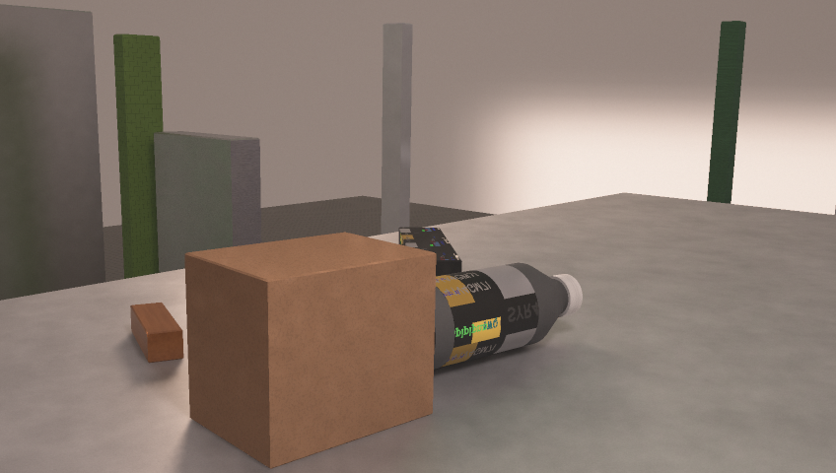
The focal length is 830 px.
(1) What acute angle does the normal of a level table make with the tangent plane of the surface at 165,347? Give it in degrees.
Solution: 0
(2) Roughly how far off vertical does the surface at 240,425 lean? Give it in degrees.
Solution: 0
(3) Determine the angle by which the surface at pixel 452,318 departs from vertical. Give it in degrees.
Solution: 21
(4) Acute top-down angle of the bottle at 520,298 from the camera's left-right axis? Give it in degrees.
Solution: 39
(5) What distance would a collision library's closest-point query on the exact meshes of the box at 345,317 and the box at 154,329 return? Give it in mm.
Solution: 91
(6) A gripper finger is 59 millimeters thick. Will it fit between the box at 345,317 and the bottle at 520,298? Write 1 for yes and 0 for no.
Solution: 0
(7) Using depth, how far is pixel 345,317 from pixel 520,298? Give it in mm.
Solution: 168
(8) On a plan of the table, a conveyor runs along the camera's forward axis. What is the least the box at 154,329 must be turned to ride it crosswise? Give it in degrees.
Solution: 64
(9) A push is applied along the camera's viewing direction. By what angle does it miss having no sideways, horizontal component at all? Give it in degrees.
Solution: 80
